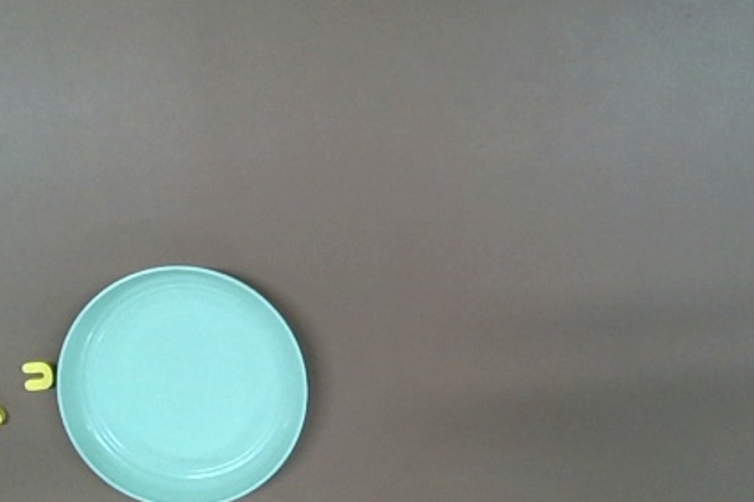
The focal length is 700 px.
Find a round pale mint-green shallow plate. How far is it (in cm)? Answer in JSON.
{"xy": [185, 388], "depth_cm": 56.6}
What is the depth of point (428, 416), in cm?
57.2
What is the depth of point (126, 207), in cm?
54.8
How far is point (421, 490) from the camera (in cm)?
58.3
